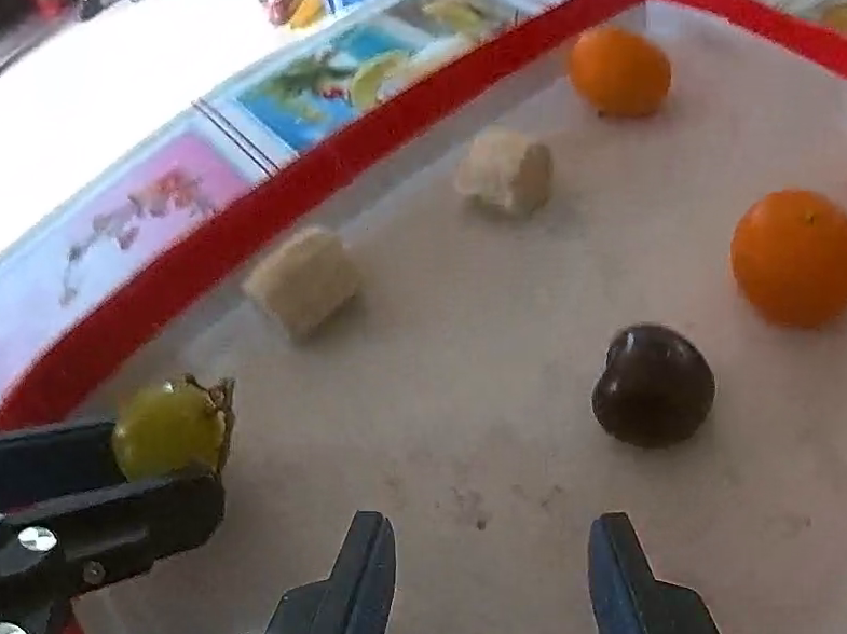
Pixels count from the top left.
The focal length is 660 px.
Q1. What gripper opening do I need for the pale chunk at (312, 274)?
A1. 2.7 centimeters

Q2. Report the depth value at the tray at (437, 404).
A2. 16.5 centimeters

